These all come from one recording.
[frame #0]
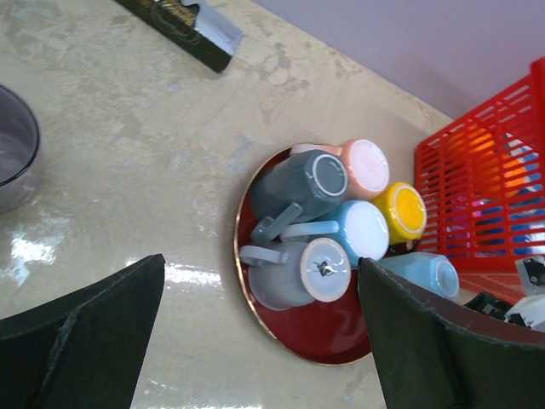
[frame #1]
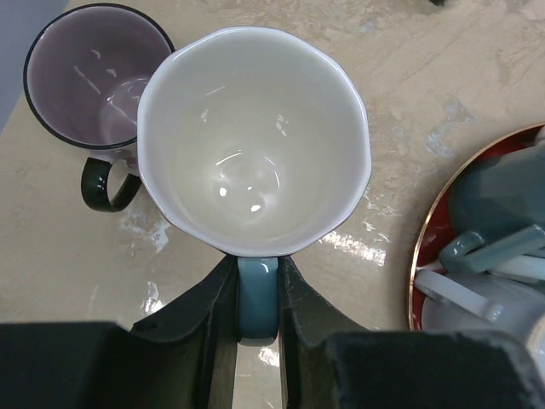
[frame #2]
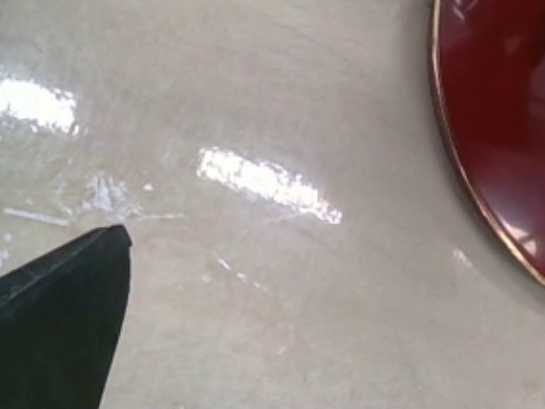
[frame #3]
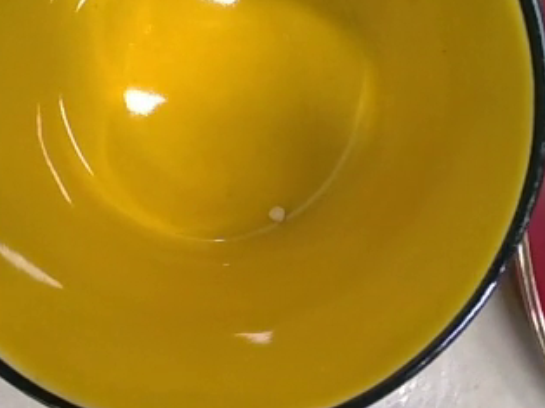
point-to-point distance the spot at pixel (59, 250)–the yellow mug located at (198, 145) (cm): 4.8
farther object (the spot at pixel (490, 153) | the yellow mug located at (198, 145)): yellow mug located at (198, 145)
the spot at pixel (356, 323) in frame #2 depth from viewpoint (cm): 36.5
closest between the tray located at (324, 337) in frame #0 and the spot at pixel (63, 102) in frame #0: spot at pixel (63, 102) in frame #0
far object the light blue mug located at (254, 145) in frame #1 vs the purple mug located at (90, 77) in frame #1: purple mug
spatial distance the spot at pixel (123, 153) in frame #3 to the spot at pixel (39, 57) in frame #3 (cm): 3.5
